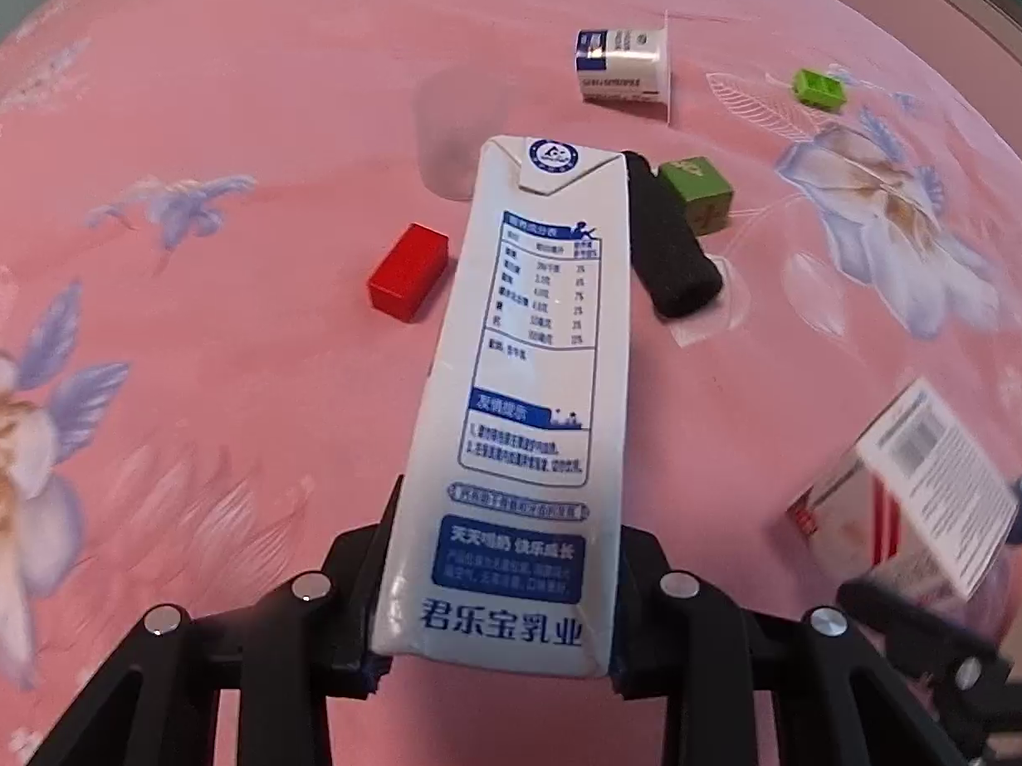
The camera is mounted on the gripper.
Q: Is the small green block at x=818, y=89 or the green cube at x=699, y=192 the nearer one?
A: The green cube.
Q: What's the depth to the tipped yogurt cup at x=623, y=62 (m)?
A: 0.27 m.
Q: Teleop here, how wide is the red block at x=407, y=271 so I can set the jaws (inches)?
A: 1 in.
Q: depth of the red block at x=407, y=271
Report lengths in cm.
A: 22 cm.
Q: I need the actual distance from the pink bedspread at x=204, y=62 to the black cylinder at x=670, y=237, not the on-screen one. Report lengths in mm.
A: 438 mm.
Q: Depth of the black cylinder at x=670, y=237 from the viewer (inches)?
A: 8 in.
